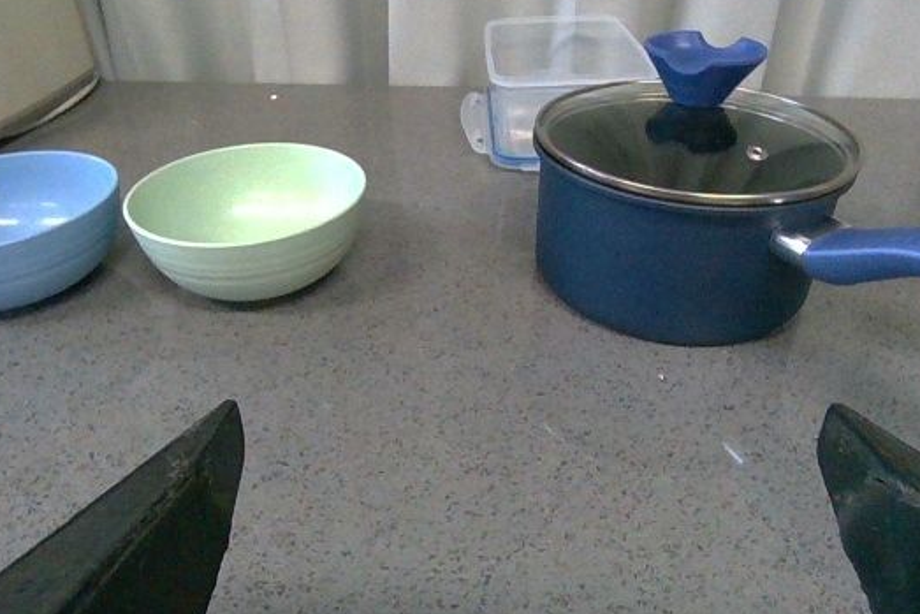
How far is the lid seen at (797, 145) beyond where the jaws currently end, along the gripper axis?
0.267 m from the fingertips.

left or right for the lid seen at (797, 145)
Right, no doubt.

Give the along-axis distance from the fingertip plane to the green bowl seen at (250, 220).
I'd say 0.331 m.

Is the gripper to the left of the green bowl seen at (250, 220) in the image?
Nope.

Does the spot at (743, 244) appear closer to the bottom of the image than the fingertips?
Nope.

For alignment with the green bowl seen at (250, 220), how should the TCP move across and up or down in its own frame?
It's 0.145 m to the left and 0.134 m down.

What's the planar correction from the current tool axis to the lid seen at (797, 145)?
The alignment correction needed for the lid seen at (797, 145) in the gripper's own frame is 0.166 m to the right and 0.058 m down.

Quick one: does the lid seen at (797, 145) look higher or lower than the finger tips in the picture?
In the picture, the lid seen at (797, 145) appears higher than the finger tips.

